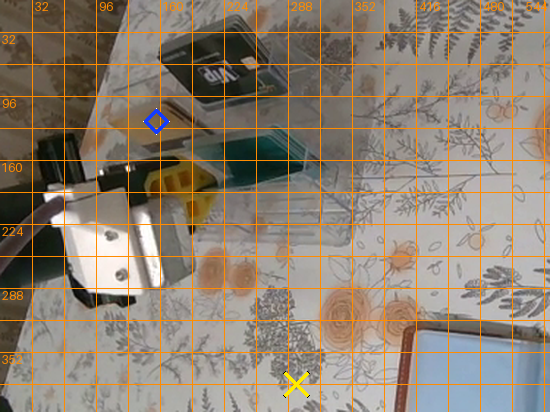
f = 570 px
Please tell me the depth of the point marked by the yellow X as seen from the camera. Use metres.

0.37 m.

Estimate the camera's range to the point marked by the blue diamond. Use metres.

0.43 m.

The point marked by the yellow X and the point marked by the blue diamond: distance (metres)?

0.21 m.

